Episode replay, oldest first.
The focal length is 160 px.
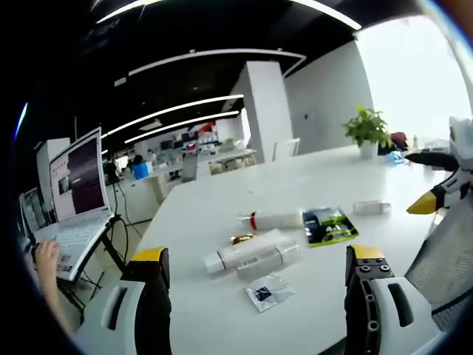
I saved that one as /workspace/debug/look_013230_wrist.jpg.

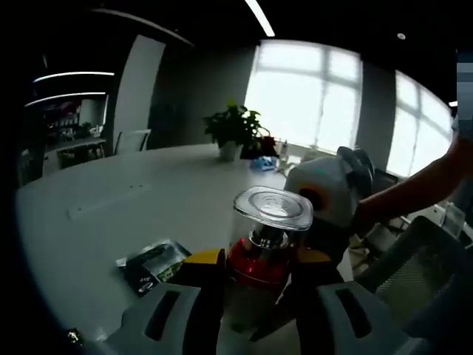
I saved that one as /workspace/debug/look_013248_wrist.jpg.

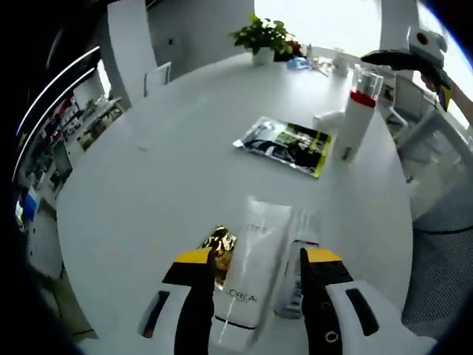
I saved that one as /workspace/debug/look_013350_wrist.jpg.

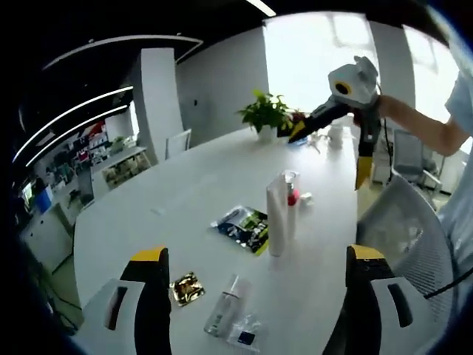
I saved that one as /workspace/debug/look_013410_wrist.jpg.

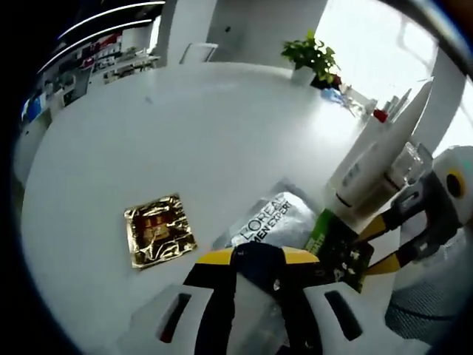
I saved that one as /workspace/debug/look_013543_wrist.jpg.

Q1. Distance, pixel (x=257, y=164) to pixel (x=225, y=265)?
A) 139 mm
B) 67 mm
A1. A

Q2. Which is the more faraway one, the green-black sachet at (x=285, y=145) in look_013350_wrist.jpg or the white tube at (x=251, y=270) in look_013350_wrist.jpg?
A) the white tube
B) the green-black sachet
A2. B

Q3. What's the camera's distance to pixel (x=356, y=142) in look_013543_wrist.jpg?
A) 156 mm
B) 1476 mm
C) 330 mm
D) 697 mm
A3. A

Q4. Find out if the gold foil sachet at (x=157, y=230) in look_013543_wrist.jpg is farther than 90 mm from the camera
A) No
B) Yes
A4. B

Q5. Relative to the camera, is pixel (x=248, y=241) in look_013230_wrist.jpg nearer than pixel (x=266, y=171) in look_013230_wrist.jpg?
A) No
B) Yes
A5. B

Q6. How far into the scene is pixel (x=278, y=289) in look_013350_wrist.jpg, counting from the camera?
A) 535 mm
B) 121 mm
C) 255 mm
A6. B

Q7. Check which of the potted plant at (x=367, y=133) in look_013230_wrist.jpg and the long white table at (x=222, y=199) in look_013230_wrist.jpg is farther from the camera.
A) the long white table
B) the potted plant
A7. B

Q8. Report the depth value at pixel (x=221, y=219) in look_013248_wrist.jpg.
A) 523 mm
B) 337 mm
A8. B

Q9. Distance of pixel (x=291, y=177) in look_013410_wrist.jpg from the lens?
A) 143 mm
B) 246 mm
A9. B

